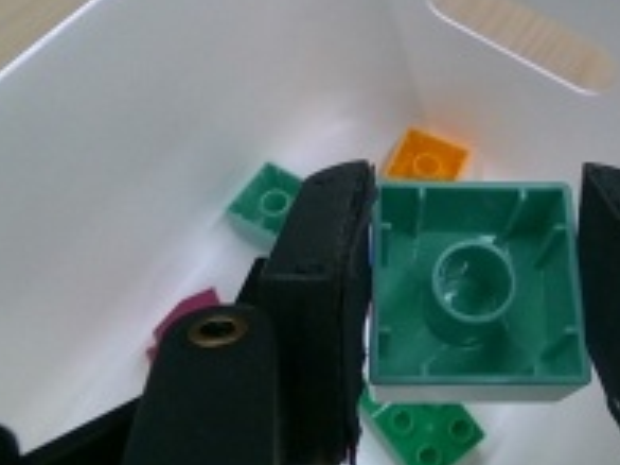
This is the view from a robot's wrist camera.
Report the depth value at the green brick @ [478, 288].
Roughly 0.095 m from the viewpoint.
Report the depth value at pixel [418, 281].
Roughly 0.099 m from the viewpoint.
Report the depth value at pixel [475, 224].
Roughly 0.098 m from the viewpoint.
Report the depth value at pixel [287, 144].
Roughly 0.334 m from the viewpoint.
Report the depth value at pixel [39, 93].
Roughly 0.202 m from the viewpoint.
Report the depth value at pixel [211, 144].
Roughly 0.292 m from the viewpoint.
